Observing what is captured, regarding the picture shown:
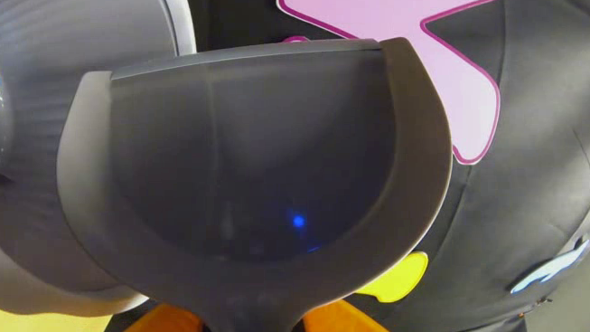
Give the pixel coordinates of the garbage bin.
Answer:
[32,118]

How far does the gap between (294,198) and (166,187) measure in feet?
0.22

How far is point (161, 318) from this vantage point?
0.10 metres

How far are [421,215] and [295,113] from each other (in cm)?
8.6

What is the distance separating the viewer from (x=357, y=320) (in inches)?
4.05

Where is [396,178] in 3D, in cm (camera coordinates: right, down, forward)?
(5.4, 0.8, 14.6)

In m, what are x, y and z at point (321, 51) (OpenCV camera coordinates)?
(0.017, -0.073, 0.152)

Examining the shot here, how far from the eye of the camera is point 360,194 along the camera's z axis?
0.14m

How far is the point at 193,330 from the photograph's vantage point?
0.09 metres

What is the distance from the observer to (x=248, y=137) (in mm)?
147

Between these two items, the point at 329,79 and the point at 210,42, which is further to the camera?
the point at 210,42

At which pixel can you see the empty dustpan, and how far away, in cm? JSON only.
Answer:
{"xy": [249, 165], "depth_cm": 14.6}

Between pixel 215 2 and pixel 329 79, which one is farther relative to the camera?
pixel 215 2

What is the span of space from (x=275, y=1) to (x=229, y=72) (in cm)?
23.6

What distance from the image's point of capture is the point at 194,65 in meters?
0.15

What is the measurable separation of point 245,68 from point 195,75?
0.03m

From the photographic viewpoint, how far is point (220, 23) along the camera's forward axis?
0.32 meters

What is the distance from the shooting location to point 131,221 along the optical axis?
0.441 feet

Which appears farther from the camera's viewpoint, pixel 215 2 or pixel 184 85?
pixel 215 2
